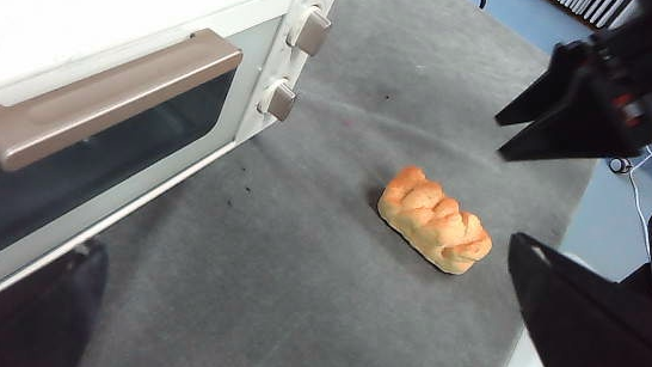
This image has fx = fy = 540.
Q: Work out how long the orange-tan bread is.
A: 10.3 centimeters.
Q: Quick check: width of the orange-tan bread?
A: 5.8 centimeters.
